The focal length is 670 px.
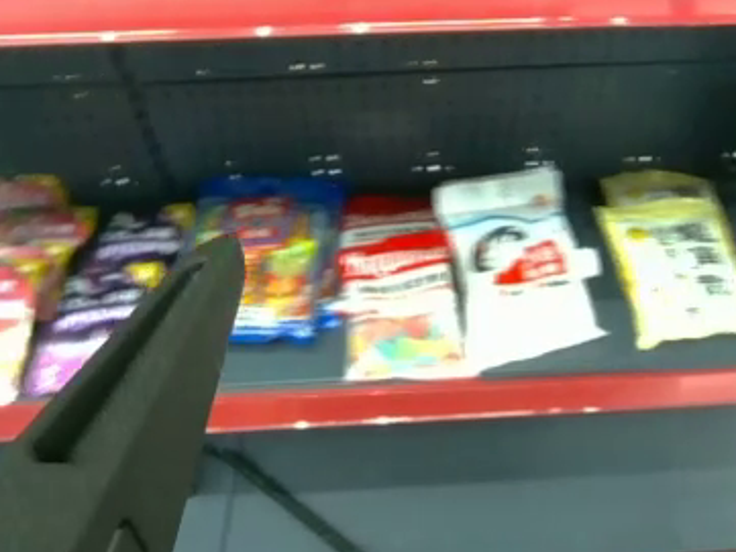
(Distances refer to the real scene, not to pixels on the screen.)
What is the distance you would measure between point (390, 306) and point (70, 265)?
37.6 centimetres

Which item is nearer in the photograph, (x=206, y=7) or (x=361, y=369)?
(x=206, y=7)

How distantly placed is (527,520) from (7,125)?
82.2 centimetres

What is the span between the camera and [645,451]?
98.3 cm

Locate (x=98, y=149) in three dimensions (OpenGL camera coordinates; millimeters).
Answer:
(-302, 144, -817)

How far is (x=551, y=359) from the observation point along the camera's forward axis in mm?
653

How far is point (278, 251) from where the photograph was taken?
743 mm

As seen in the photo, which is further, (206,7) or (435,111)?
(435,111)

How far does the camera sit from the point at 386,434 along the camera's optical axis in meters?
1.048

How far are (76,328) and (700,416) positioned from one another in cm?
88.5

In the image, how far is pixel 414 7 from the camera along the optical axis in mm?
364

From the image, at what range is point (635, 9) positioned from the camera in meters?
0.353

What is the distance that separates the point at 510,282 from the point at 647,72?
0.933 feet

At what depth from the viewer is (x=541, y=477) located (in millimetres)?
978

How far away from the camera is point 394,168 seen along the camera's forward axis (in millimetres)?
821

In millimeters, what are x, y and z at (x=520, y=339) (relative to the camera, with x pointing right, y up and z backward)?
(154, -64, -659)

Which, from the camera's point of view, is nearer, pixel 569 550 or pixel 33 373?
pixel 33 373

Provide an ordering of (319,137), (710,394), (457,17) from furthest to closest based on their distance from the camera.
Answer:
(319,137), (710,394), (457,17)

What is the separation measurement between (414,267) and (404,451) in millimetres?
438

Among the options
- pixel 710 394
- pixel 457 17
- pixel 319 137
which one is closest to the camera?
pixel 457 17

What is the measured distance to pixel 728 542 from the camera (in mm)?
883

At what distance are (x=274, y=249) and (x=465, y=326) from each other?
0.738ft

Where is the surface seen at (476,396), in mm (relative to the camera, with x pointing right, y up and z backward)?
(108, -119, -654)
